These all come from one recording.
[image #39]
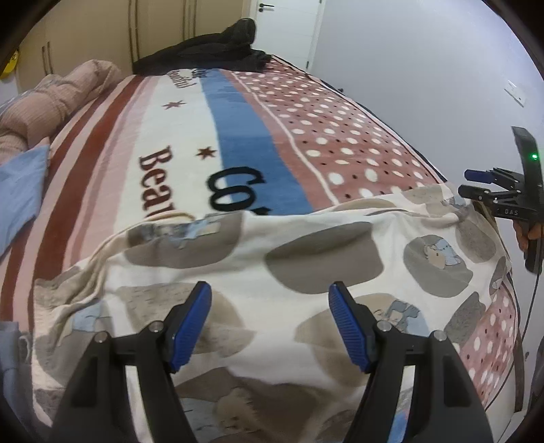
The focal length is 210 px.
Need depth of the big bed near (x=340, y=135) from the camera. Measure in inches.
12.5 inches, roughly.

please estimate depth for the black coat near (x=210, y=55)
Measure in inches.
Its depth is about 20.4 inches.

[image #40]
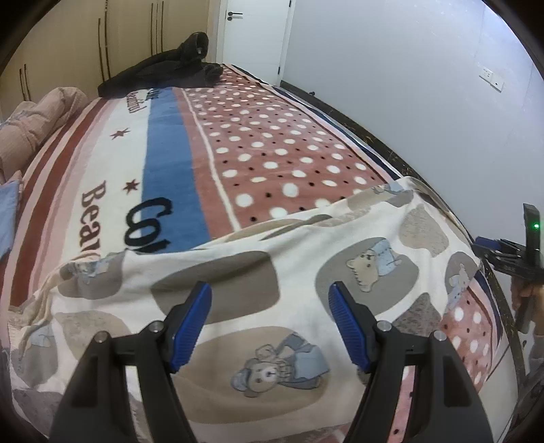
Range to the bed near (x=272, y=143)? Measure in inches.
Depth: 13.0 inches.

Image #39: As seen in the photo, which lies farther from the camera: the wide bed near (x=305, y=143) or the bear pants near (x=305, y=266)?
The farther one is the wide bed.

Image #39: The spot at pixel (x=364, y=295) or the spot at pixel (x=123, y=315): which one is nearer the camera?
Closer: the spot at pixel (x=123, y=315)

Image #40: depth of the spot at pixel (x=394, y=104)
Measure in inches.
Maybe 45.5 inches.

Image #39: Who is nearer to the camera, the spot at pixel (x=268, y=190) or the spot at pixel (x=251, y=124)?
The spot at pixel (x=268, y=190), by the look of it.

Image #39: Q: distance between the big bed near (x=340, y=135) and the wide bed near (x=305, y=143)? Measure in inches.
Straight line: 3.0 inches.

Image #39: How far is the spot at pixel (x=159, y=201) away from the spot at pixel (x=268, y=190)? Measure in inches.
Roughly 4.9 inches.

